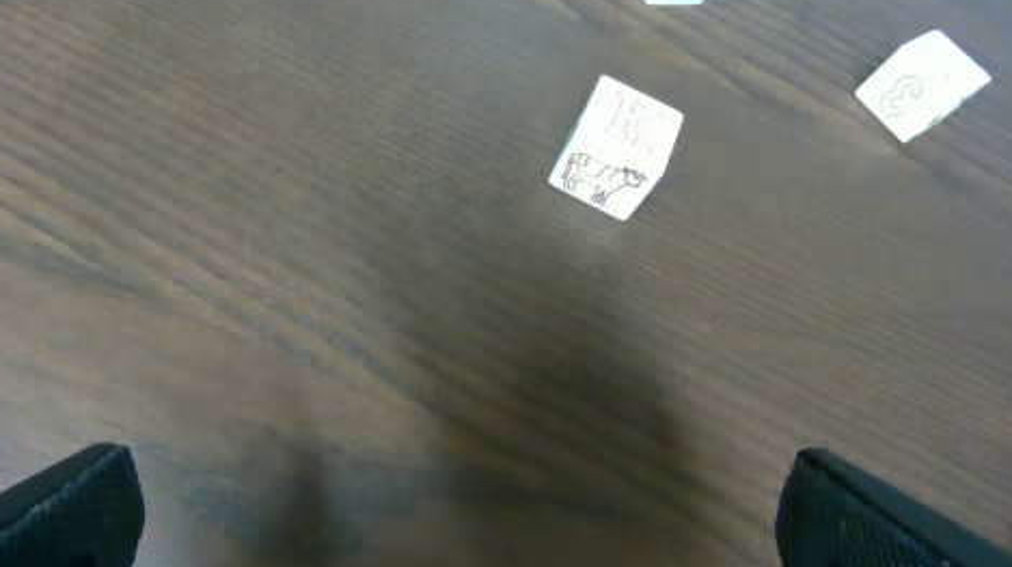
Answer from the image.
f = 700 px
How wide must the gripper open to fit around the block at [613, 160]? Tell me briefly.

Close to 3.1 cm.

Is the cube at [931, 76] nearer the camera than the block at [613, 160], or is it the reverse? Tell me briefly.

It looks like the block is nearer.

